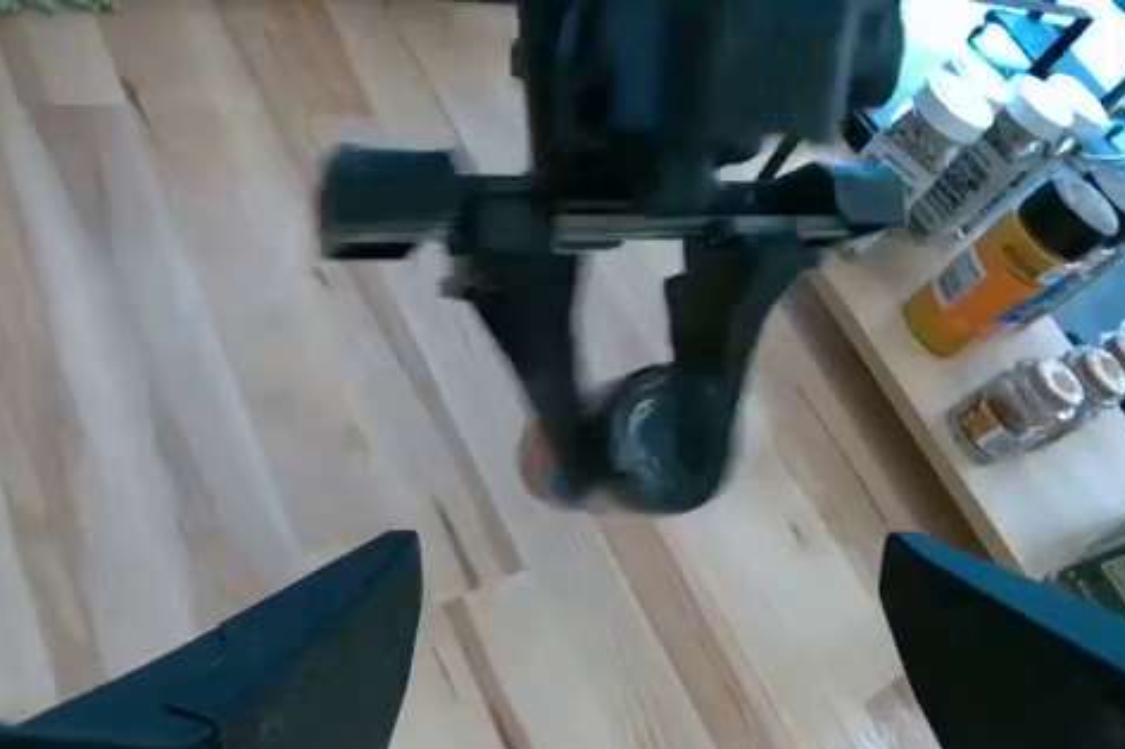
the spice jar @ (1026, 403), width
Roughly is fine. about 4 centimeters
